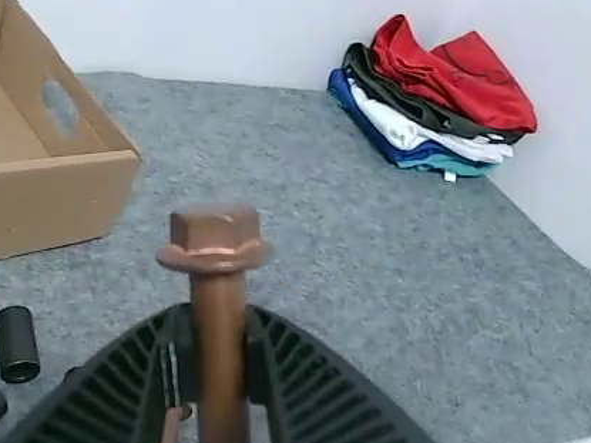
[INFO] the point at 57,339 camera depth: 33.0 cm
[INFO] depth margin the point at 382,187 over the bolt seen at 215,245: 50.4 cm
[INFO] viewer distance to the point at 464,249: 60.4 cm
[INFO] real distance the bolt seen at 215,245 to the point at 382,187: 51.4 cm
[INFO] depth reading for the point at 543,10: 68.7 cm
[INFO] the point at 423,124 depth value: 64.0 cm
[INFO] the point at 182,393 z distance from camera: 12.0 cm
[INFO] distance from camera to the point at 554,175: 70.0 cm
